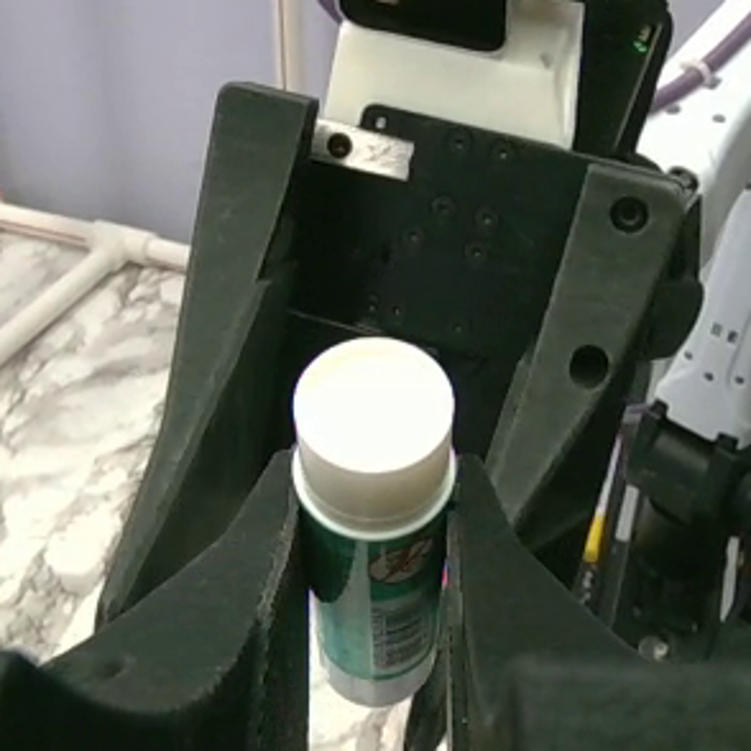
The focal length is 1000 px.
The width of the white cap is 0.016m.
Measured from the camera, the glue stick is 0.105m away.
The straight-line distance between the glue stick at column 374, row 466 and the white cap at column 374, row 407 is 0.007m.
